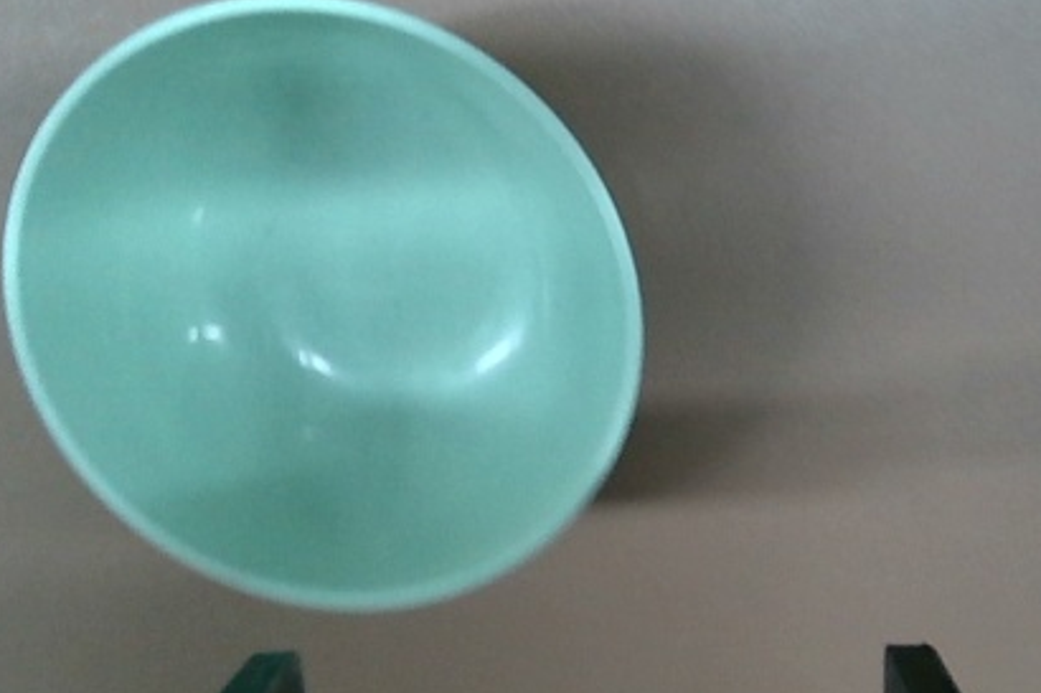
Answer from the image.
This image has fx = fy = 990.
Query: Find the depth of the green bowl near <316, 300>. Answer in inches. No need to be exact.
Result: about 10in
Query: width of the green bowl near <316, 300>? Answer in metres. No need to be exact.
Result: about 0.14m
